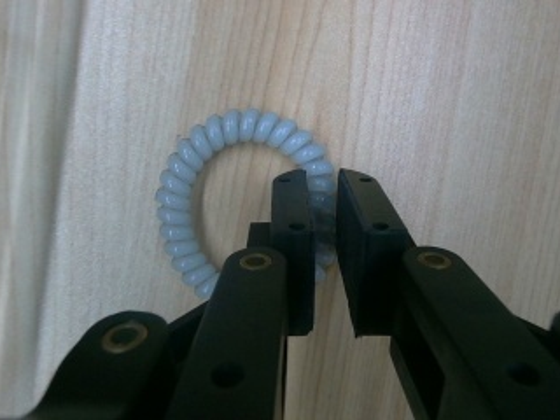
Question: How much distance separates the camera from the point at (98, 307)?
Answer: 113 mm, roughly.

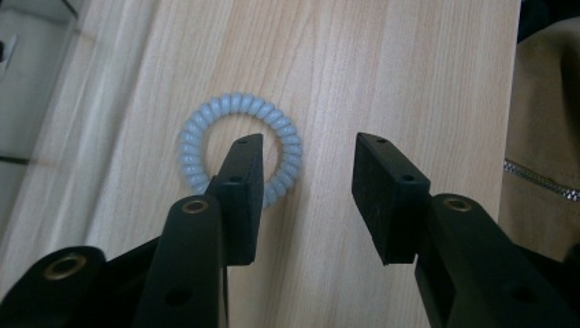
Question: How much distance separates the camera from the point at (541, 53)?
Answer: 202 mm, roughly.

